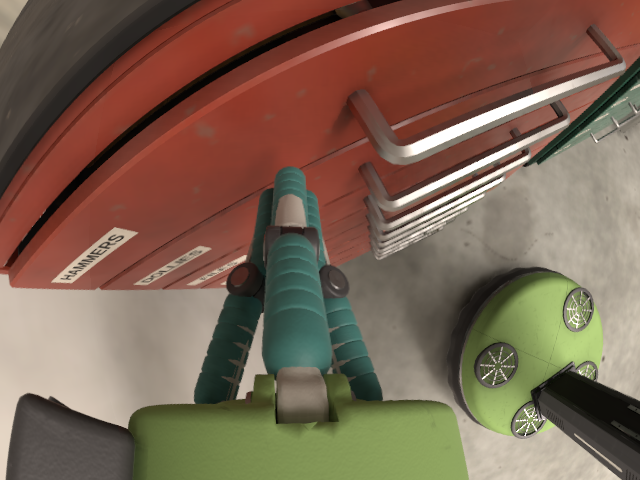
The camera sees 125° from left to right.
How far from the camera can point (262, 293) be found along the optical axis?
101mm

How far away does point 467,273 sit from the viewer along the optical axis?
3.070 ft

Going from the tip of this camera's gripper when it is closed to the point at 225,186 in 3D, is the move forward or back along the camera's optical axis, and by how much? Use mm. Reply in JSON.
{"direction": "forward", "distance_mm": 27}

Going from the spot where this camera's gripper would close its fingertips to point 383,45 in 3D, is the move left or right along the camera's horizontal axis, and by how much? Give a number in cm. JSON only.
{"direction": "right", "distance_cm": 3.9}

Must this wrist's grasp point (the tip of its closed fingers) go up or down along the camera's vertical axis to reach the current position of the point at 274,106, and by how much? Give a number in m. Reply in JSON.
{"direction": "up", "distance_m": 0.040}

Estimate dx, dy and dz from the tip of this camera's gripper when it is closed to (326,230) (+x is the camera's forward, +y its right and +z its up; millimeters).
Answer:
(236, 22, -4)

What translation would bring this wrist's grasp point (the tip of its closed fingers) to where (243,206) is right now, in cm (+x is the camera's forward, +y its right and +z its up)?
(6.3, -3.8, 0.7)

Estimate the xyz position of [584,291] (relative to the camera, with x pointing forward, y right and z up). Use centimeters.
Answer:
(62.6, 80.3, -15.6)

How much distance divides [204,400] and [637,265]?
5.347 ft

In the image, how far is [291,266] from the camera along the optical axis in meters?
0.069

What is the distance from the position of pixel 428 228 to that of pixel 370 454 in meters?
0.541

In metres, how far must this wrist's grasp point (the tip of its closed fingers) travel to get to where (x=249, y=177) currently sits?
0.044

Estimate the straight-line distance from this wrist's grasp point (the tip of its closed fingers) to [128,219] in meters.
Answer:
0.090

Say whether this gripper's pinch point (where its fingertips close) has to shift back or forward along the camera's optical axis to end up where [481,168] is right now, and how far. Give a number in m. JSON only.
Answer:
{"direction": "forward", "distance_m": 0.067}

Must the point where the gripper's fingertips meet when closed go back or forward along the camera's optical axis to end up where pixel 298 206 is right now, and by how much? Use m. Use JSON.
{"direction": "back", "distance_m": 0.025}

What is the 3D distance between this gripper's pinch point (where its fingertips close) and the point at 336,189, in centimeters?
11.7

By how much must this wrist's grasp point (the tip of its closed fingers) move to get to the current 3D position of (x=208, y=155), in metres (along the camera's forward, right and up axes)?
(-0.007, -0.037, 0.023)

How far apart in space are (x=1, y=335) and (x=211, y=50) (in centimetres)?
38.8

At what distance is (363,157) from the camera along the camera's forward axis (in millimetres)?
200

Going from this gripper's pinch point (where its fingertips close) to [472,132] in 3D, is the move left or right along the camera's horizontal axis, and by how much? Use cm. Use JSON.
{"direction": "right", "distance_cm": 8.2}
